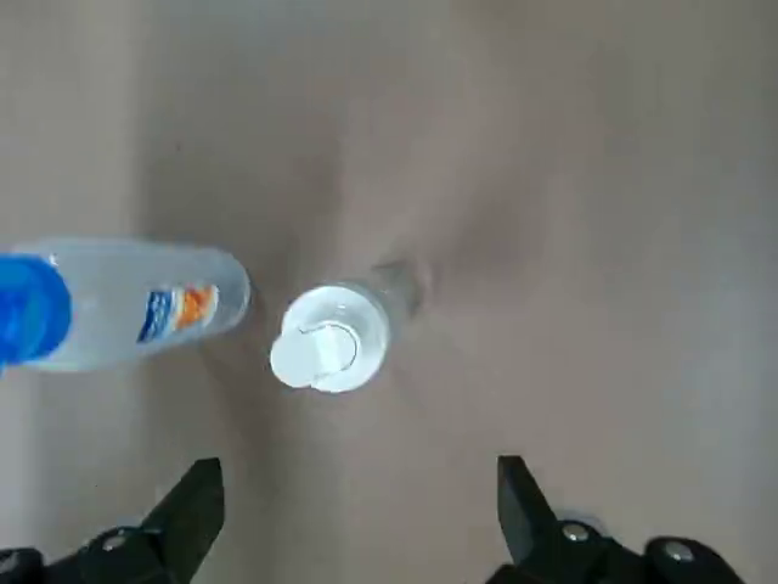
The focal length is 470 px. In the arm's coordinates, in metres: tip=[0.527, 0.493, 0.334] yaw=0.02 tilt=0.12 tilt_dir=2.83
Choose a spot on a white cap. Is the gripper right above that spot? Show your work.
White cap: pixel (331, 347)
Going straight down, the gripper lands at: (419, 322)
Error right in the picture ≈ -0.030 m
Error up in the picture ≈ 0.023 m, ignoring height (the point only appears below the landing spot because of the viewpoint)
Picture right, in the arm's axes = (cos(yaw), sin(yaw)) = (cos(0.02), sin(0.02)) = (1.000, 0.020)
Picture up, in the arm's axes = (-sin(yaw), cos(yaw)) = (-0.020, 1.000)
Move = error right * picture right + error up * picture up = -0.030 * (1.000, 0.020) + 0.023 * (-0.020, 1.000) = (-0.030, 0.022) m
Goal = tip + move = (0.527, 0.493) + (-0.030, 0.022) = (0.497, 0.515) m
Length of the move = sqrt((-0.030)^2 + 0.022^2) = 0.037 m
Lined up (within 0.02 m)? 0.037 >= 0.02, so no
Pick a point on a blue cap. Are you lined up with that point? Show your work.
Blue cap: pixel (37, 309)
Going straight down, the gripper lands at: (419, 322)
Error right in the picture ≈ -0.193 m
Error up in the picture ≈ 0.040 m
Picture right, in the arm's axes = (cos(yaw), sin(yaw)) = (cos(0.02), sin(0.02)) = (1.000, 0.020)
Picture up, in the arm's axes = (-sin(yaw), cos(yaw)) = (-0.020, 1.000)
Move = error right * picture right + error up * picture up = -0.193 * (1.000, 0.020) + 0.040 * (-0.020, 1.000) = (-0.194, 0.036) m
Goal = tip + move = (0.527, 0.493) + (-0.194, 0.036) = (0.333, 0.529) m
Length of the move = sqrt((-0.194)^2 + 0.036^2) = 0.197 m
Lined up (within 0.02 m)? 0.197 >= 0.02, so no
